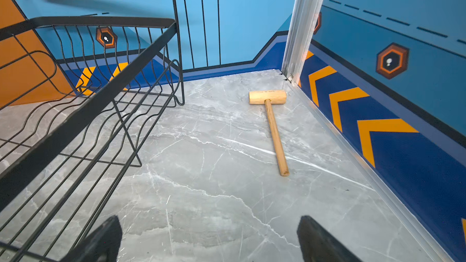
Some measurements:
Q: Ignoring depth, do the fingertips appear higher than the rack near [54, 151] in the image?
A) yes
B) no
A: B)
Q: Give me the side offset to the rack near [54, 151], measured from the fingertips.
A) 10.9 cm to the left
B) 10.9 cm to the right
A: A)
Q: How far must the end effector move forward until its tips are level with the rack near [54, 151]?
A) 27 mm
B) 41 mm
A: B)
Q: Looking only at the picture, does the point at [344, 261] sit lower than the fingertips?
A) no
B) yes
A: B)
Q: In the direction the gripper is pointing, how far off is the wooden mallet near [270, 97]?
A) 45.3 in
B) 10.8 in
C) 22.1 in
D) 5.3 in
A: B)
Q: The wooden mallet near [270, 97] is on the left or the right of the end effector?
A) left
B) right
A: B)
